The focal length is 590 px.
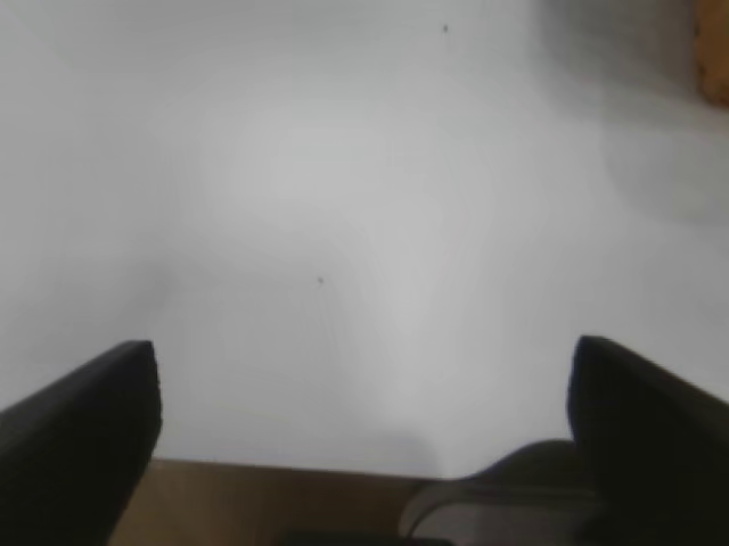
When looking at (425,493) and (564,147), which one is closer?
(425,493)

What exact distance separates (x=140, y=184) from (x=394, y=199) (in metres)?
0.14

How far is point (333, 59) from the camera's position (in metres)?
0.35

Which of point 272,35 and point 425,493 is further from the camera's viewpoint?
point 272,35

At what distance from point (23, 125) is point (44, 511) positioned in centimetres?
31.6

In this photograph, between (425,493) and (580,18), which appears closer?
(425,493)

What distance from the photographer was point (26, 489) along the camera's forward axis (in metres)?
0.08

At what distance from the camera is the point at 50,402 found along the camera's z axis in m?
0.09

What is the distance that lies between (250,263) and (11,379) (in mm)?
136

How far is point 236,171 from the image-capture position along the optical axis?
1.097ft

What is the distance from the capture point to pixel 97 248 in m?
0.32

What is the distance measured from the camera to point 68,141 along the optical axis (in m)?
0.34

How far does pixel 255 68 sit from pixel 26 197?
146 mm

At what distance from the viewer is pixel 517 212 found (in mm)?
334

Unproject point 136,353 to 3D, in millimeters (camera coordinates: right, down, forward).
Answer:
(-44, 18, 112)

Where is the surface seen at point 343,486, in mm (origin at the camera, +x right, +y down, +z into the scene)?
(-14, 118, 303)

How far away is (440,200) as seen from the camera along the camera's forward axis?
33.4 centimetres

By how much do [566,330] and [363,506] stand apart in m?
0.14

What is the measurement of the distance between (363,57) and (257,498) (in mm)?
252

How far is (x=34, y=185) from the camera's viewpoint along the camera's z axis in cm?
33.0

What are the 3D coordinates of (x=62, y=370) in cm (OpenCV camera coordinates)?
(-16.3, 6.0, 31.3)
